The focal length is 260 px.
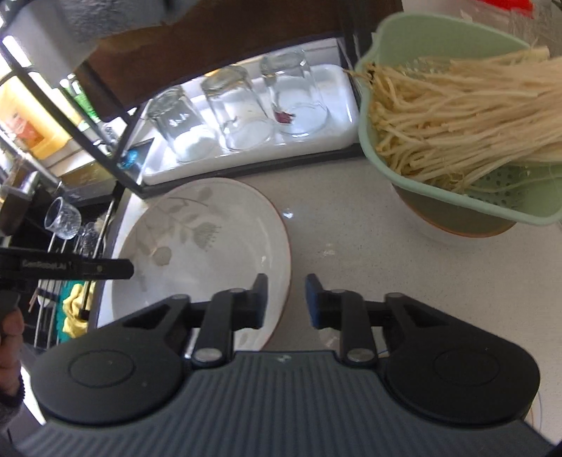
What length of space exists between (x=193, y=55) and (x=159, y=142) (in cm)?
15.3

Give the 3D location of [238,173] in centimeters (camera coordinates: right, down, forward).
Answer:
(-5.1, -4.7, 28.0)

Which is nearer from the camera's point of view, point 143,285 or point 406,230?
point 406,230

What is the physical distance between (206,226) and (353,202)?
146 millimetres

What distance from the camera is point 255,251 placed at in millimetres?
225

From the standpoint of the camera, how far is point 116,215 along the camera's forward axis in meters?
0.322

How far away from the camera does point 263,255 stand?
8.39 inches

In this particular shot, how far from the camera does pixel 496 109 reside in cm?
9.5

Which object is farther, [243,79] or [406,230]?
[243,79]

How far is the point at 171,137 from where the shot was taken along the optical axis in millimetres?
314

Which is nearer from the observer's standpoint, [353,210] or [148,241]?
[353,210]

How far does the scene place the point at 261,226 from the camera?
0.214 m

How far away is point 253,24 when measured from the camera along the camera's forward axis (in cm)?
20.5

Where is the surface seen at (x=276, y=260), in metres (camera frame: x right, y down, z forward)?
(-0.006, 0.032, 0.187)

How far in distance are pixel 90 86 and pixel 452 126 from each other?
1.210ft

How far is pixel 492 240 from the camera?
176 mm

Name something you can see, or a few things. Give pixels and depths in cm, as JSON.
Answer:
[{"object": "white tray", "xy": [246, 154], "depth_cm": 27.1}, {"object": "bowl", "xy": [453, 221], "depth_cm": 13.0}]

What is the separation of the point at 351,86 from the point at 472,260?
9.46 inches
